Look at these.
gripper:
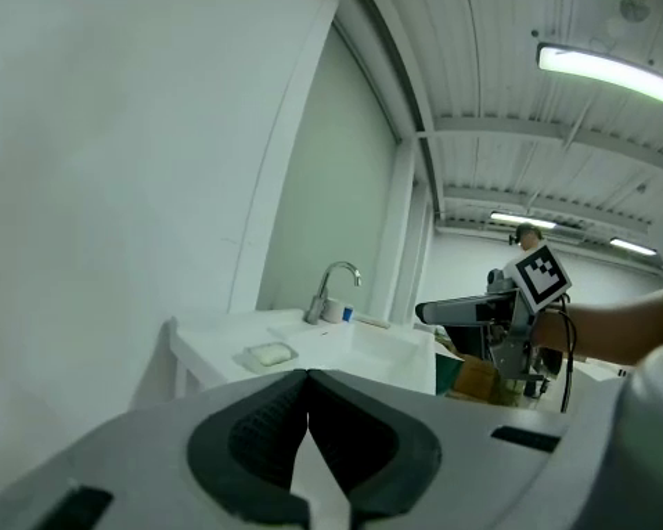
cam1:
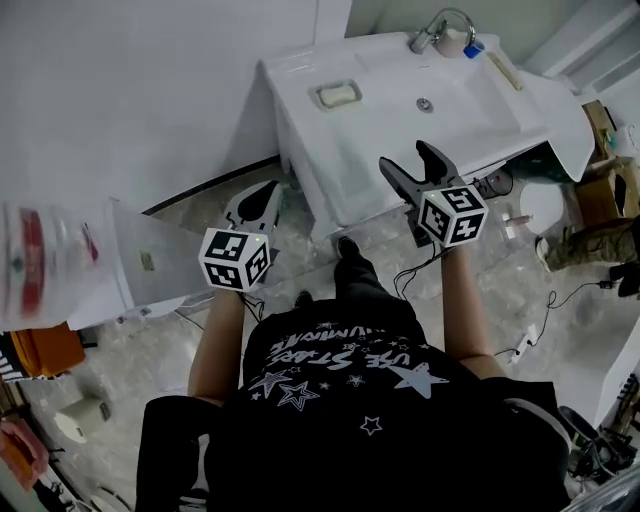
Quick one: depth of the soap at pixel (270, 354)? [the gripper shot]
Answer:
~396 millimetres
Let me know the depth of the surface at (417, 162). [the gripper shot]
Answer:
~2423 millimetres
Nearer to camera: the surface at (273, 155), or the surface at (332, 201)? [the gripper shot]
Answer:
The surface at (273, 155)
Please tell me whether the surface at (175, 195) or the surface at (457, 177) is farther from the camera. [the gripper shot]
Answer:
The surface at (457, 177)
